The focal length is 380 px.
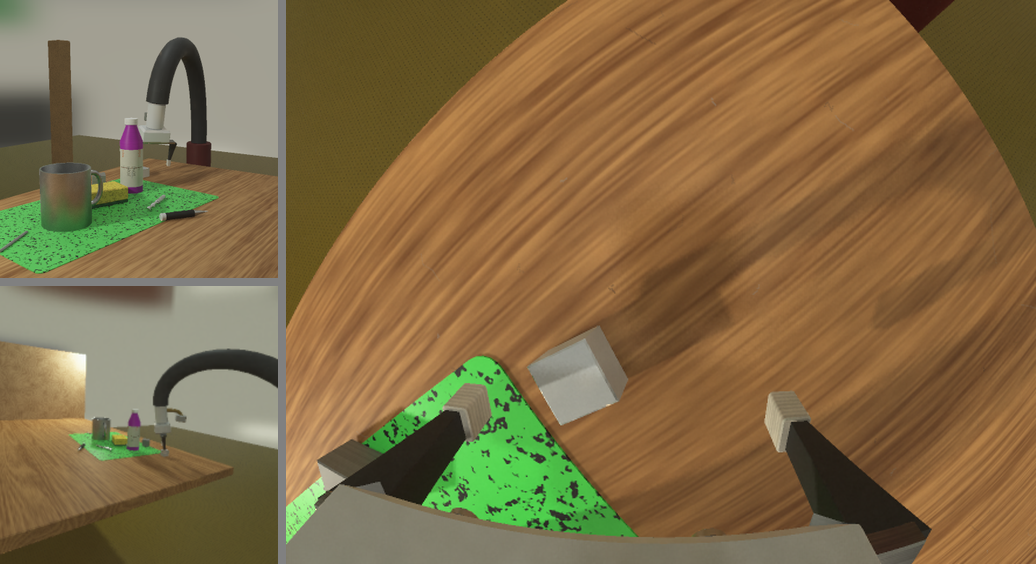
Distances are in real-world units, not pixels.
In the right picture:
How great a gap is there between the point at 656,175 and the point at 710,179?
20mm

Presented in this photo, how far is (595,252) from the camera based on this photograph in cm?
14.0

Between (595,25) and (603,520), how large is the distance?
0.21m

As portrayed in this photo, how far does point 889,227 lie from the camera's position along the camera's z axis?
133mm

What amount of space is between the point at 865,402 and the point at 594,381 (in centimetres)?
11.0

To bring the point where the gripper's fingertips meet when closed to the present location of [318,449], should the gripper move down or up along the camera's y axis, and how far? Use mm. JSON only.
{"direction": "down", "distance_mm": 68}

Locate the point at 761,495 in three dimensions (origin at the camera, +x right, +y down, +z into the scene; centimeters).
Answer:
(4.3, 9.2, 14.5)

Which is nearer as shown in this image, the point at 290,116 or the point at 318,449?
the point at 318,449

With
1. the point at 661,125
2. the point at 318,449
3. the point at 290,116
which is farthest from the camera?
the point at 290,116

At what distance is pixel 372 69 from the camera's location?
0.89 meters

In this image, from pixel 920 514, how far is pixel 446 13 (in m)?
1.45

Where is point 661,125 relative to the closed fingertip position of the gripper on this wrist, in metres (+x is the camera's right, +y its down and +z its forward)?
(0.012, -0.097, 0.022)

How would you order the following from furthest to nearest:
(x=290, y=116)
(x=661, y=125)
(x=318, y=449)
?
(x=290, y=116), (x=318, y=449), (x=661, y=125)

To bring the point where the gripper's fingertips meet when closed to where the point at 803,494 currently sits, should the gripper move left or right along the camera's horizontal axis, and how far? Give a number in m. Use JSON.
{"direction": "right", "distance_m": 0.074}

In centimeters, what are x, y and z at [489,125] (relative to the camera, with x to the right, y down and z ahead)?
(-7.1, -6.4, 13.8)

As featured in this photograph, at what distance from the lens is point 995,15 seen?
0.76 metres

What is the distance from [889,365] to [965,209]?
78mm

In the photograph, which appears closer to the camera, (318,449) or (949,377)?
(949,377)

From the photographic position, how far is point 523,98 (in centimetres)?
13.6

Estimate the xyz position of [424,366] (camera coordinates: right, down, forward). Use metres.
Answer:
(-0.107, 0.038, 0.148)

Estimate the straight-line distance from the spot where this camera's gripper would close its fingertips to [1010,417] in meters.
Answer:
0.20

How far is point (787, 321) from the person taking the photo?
0.14 metres

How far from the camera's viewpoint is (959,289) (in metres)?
0.13

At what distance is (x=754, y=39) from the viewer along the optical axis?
13.0cm

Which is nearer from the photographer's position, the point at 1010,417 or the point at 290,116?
the point at 1010,417

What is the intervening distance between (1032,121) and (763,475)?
1537 millimetres

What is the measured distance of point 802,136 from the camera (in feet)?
0.43
